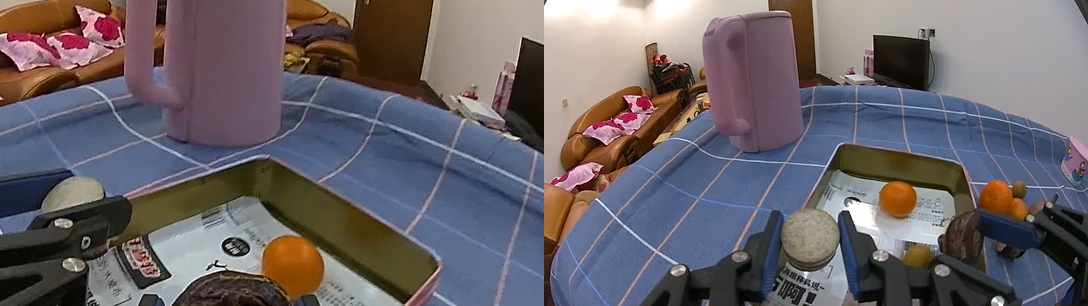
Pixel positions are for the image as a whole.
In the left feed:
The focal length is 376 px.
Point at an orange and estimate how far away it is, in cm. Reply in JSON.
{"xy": [292, 265], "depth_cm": 20.2}
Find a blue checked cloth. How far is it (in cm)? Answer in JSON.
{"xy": [527, 214], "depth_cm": 26.3}
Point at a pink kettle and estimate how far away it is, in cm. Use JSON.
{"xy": [216, 43], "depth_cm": 33.4}
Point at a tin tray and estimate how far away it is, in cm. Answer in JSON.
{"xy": [350, 210], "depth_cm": 22.2}
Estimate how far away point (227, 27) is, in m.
0.327
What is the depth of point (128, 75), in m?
0.320
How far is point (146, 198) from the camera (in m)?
0.219
